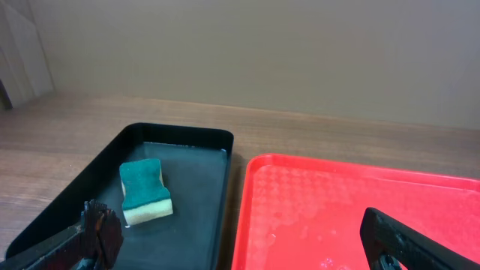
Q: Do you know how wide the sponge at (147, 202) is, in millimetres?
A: Something like 45 millimetres.
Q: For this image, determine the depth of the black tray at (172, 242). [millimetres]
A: Maybe 271 millimetres.
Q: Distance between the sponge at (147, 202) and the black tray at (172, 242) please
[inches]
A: Roughly 2.1 inches in a straight line.
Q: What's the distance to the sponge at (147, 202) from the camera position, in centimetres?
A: 27.9 centimetres, roughly.
